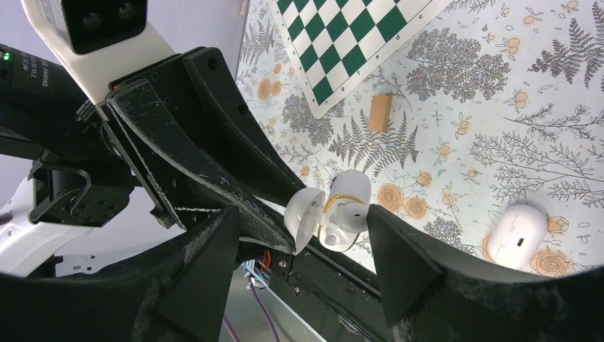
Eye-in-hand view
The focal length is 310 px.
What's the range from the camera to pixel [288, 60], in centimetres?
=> It's about 59.2 centimetres away.
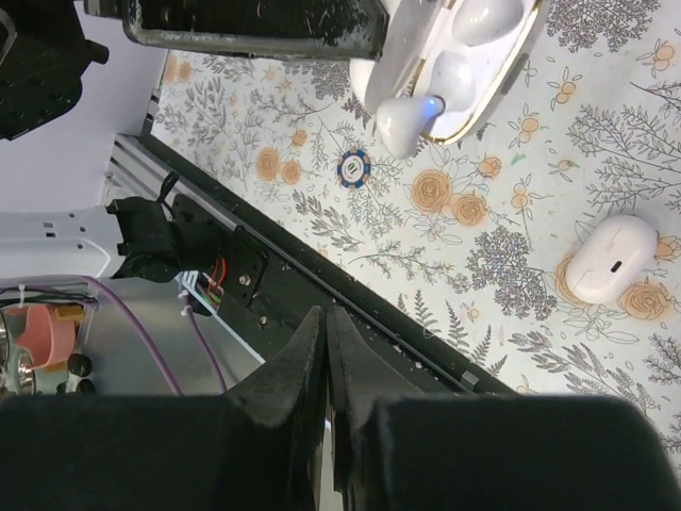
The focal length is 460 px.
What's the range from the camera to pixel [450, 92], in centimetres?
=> It's about 13.3 centimetres away.
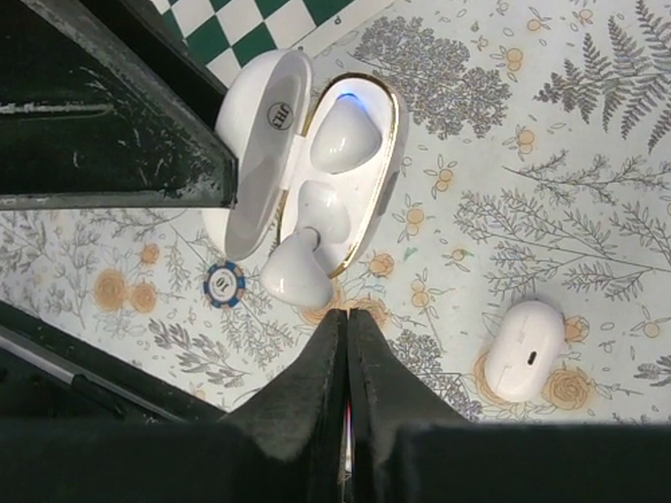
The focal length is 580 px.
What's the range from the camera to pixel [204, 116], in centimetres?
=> It's about 15.5 centimetres away.
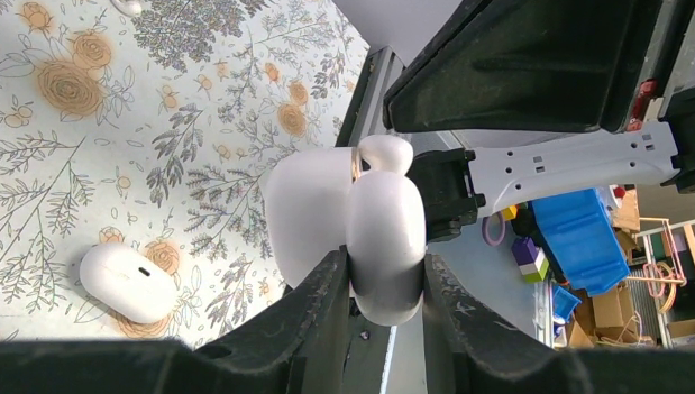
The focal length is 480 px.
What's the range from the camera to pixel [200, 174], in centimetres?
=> It's about 43.1 centimetres away.
